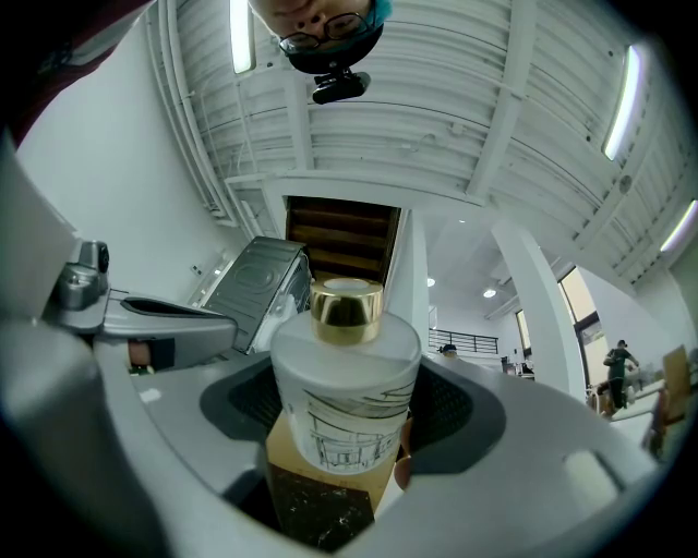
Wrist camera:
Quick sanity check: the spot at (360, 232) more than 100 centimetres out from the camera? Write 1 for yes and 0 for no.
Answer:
1
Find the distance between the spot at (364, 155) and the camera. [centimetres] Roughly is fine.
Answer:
Maybe 136 centimetres.
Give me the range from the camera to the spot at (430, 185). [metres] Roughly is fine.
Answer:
The spot at (430, 185) sits about 1.25 metres away.
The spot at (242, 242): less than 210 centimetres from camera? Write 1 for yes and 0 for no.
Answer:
0
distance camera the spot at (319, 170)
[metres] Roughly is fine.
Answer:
Close to 1.37 metres.
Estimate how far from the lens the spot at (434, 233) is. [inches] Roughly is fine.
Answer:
147 inches.
